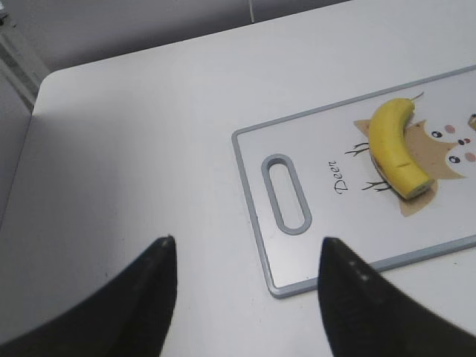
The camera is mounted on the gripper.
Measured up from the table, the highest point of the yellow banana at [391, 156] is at 3.6 cm.
